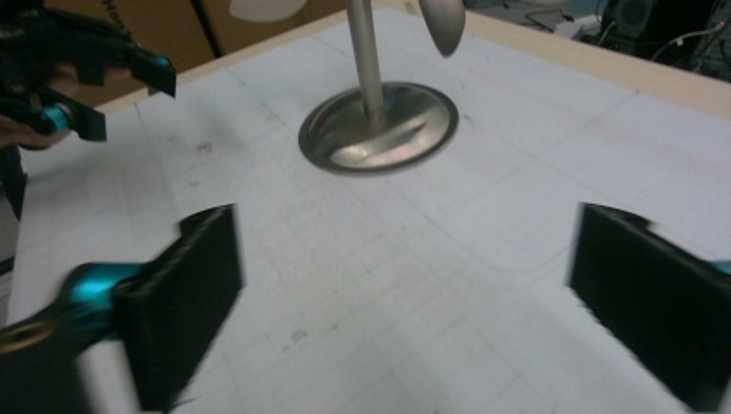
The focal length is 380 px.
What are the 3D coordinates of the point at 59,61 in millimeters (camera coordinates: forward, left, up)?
(283, 233, 110)

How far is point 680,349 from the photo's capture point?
0.210ft

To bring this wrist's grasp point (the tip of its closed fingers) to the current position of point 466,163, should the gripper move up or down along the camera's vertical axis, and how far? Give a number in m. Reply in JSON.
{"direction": "up", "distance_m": 0.040}

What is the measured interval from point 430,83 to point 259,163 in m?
0.191

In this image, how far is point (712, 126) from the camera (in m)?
0.274

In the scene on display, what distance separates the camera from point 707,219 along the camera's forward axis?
0.724 ft

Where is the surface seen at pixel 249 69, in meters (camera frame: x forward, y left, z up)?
(0.486, 0.152, 0.177)

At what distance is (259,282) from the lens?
243 millimetres

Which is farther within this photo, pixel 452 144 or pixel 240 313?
pixel 452 144

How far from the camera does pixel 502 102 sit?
341 mm

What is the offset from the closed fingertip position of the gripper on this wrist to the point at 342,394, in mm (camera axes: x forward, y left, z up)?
(73, 21, -87)

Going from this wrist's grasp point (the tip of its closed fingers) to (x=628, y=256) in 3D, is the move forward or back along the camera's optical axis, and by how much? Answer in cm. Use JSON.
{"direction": "back", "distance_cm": 3.8}

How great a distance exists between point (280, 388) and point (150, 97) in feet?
1.427

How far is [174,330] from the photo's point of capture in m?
0.065

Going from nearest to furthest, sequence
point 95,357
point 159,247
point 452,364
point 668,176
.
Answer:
point 452,364, point 95,357, point 668,176, point 159,247

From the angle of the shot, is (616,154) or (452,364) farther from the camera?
(616,154)

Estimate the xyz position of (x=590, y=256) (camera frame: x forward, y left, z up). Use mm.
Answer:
(85, -51, -12)

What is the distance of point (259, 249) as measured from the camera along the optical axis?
0.263 metres

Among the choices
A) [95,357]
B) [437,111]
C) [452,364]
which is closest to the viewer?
[452,364]

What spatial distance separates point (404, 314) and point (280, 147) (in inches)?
8.13

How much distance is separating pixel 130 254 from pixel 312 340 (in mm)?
169

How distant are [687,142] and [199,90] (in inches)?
19.40

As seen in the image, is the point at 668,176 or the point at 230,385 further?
the point at 668,176

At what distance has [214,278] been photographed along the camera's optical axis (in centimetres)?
7.9

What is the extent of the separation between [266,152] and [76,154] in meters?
0.230

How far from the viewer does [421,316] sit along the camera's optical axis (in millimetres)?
208

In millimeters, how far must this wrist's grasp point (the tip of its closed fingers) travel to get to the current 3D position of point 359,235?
146
